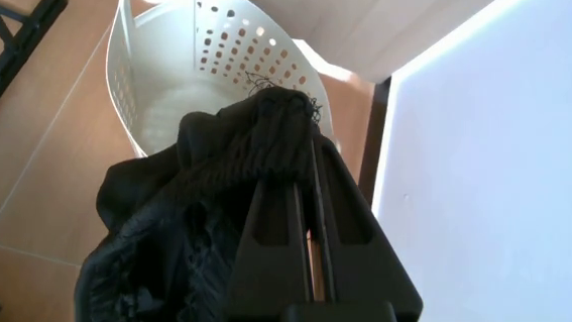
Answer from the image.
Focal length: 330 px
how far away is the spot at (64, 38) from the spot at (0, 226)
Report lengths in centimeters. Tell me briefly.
As the crow flies, the spot at (0, 226) to the spot at (64, 38) is 48.4 cm.
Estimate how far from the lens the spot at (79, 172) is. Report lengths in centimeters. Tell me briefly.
Relative to the camera, the spot at (79, 172) sits at a depth of 75.8 cm.
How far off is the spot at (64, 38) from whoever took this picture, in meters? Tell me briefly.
The distance between the lens and the spot at (64, 38) is 0.823 m.
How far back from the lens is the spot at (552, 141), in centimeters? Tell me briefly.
In camera coordinates, the spot at (552, 141) has a depth of 55.2 cm.
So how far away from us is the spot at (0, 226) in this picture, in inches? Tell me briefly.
The z-distance from the camera to the spot at (0, 226) is 26.3 in.
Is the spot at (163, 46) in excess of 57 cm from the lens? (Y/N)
Y
